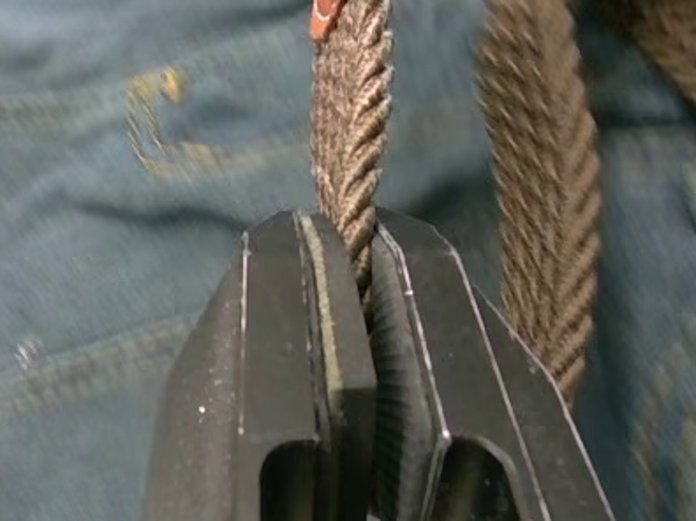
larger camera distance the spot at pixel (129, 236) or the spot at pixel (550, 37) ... The spot at pixel (129, 236)
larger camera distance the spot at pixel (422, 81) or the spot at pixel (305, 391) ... The spot at pixel (422, 81)
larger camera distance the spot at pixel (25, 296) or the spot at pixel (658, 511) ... The spot at pixel (25, 296)
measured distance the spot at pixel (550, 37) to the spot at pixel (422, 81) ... 5.0 centimeters
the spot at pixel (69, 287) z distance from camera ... 17.2 centimeters
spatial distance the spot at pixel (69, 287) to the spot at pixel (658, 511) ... 13.8 centimeters
